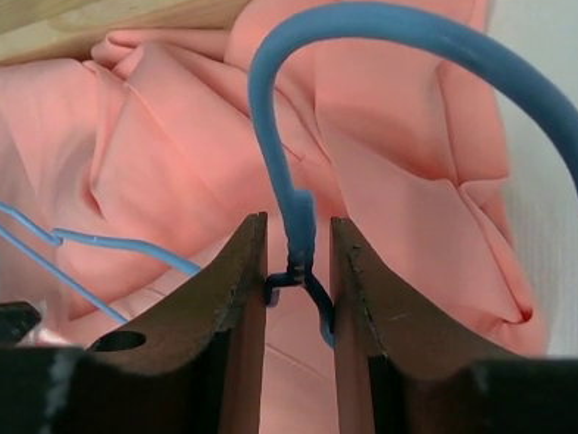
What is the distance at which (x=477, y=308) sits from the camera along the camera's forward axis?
0.249m

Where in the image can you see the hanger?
(443, 25)

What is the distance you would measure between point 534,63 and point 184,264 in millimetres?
205

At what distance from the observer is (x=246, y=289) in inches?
3.85

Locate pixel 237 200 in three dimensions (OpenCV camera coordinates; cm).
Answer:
(-2.7, -0.8, 30.2)

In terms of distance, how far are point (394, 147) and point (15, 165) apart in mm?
254

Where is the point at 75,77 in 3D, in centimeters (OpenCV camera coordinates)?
(-12.7, -8.3, 34.4)

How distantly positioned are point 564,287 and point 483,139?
0.081 m

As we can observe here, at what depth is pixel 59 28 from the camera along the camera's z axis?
0.353m

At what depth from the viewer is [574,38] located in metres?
0.271

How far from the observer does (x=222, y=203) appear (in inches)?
12.00

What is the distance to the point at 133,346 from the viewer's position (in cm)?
7.6

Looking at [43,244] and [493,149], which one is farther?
[43,244]

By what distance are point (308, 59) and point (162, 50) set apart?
3.23 inches

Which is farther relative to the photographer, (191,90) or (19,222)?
(19,222)

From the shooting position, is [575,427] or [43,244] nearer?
[575,427]

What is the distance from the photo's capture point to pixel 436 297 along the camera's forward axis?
0.827 feet

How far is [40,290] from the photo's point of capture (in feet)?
1.171
